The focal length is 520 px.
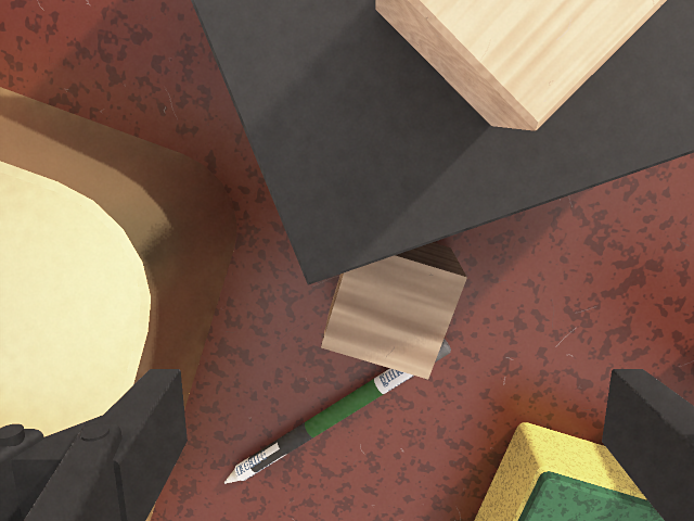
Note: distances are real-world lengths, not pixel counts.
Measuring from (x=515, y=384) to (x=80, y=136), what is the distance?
0.19 meters

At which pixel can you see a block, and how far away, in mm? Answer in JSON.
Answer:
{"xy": [396, 309], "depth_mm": 170}

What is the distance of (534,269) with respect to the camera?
203mm

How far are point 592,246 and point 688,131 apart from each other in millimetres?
86

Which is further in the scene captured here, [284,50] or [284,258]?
[284,258]

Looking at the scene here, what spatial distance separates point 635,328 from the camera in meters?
0.21

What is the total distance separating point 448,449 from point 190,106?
0.17 meters

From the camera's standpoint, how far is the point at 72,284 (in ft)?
0.69

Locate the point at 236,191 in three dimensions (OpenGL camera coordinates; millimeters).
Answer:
(-42, 26, -201)

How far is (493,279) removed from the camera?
20.5 centimetres

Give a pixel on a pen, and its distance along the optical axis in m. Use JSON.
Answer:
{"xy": [323, 420], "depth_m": 0.218}

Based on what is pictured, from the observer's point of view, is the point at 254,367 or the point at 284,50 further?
the point at 254,367

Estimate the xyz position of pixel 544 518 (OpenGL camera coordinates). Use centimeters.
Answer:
(7.1, -9.3, -18.9)

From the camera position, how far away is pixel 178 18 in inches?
7.29

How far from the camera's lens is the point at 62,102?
0.641 ft

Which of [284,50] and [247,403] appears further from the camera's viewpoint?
[247,403]

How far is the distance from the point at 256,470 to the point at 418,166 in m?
0.16

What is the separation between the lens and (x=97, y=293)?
212 mm

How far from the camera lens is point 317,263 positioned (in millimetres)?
132
